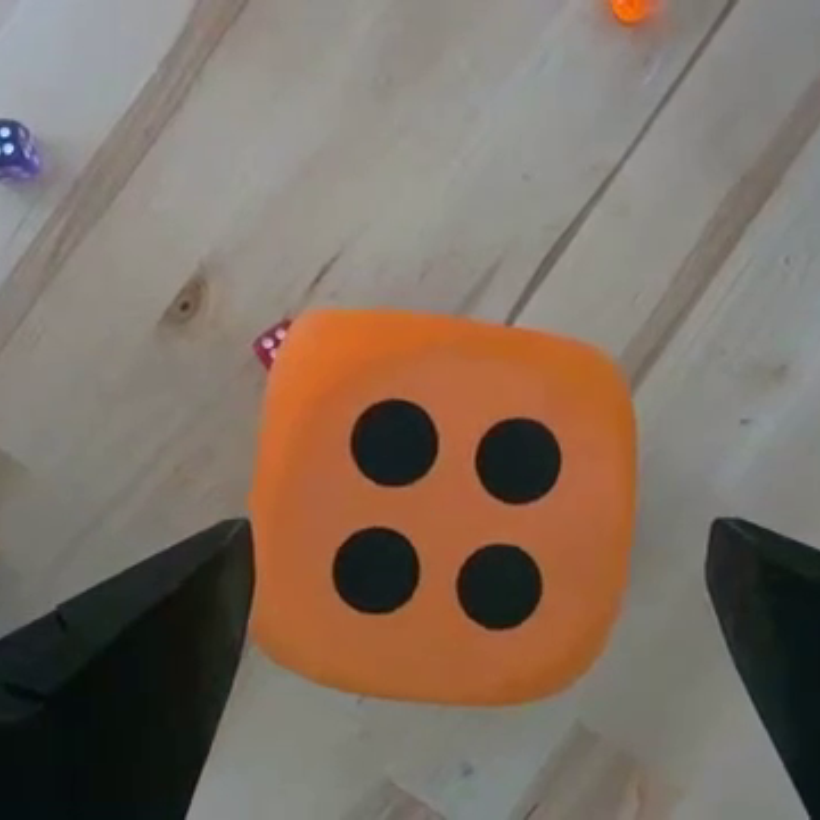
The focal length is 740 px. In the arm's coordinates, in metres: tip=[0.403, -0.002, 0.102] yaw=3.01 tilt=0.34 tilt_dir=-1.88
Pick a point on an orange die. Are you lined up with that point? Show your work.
Orange die: at (445, 488)
Spot straight below the gripper: (459, 510)
Gap right in the picture: about -0.003 m
Gap up in the picture: about 0.004 m
Picture right, in the arm's axes = (cos(yaw), sin(yaw)) = (cos(3.01), sin(3.01)) = (-0.991, 0.131)
Picture up, in the arm's axes = (-sin(yaw), cos(yaw)) = (-0.131, -0.991)
Move = gap right * picture right + gap up * picture up = -0.003 * (-0.991, 0.131) + 0.004 * (-0.131, -0.991) = (0.002, -0.004) m
New position = tip + move = (0.403, -0.002) + (0.002, -0.004) = (0.405, -0.006) m
Distance to move = sqrt(0.002^2 + (-0.004)^2) = 0.004 m
Lined up (within 0.02 m)? 0.004 < 0.02, so yes
